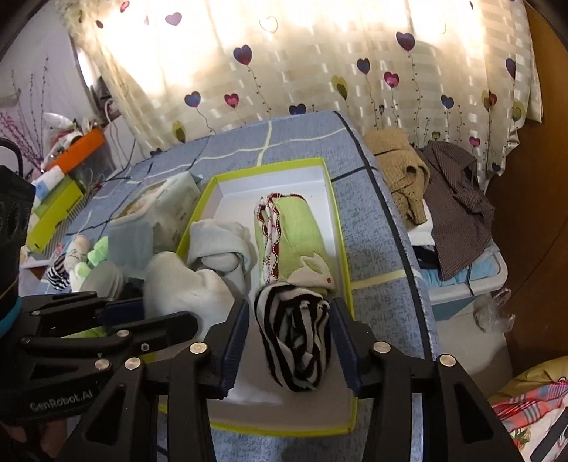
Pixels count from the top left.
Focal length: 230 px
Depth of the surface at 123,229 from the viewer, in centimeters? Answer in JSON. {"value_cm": 20.5}
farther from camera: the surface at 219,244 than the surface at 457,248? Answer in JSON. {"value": false}
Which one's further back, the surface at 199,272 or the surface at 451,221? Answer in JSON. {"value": "surface at 451,221"}
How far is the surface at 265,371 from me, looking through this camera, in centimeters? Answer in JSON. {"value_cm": 13.9}
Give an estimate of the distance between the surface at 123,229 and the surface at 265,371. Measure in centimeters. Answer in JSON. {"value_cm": 20.4}
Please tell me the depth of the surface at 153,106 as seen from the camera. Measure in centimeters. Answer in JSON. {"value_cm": 53.7}
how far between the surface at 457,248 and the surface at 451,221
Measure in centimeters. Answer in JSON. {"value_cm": 7.2}
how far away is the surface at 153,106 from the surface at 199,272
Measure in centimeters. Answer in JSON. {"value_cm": 66.0}
